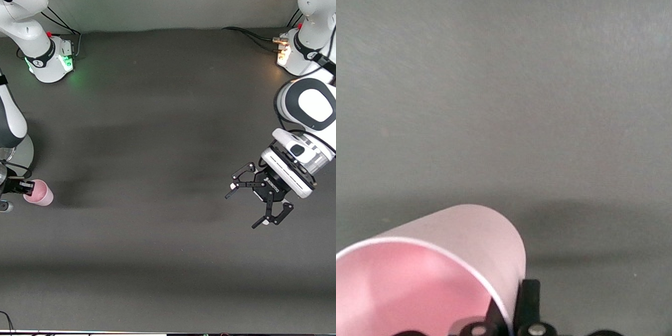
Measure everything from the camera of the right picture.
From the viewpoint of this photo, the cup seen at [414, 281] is 19.8 centimeters away.
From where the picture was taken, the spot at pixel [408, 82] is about 26.3 centimeters away.
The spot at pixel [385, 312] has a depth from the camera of 17.6 centimeters.
